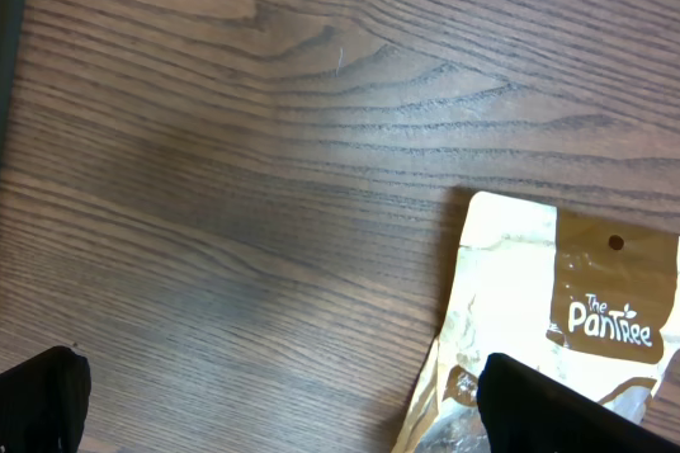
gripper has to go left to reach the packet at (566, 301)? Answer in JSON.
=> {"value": false}
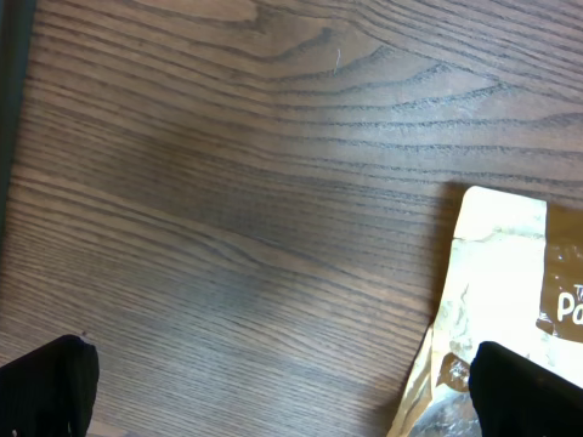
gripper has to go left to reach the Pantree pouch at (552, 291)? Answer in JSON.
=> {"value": false}
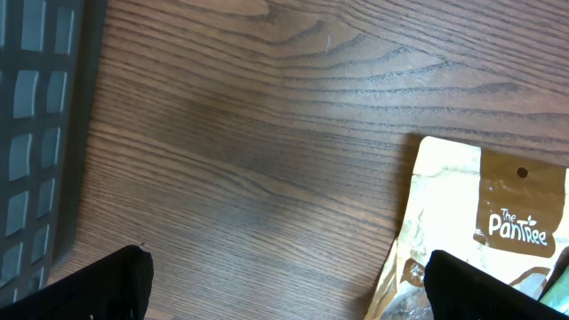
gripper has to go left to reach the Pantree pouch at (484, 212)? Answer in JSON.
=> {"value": false}
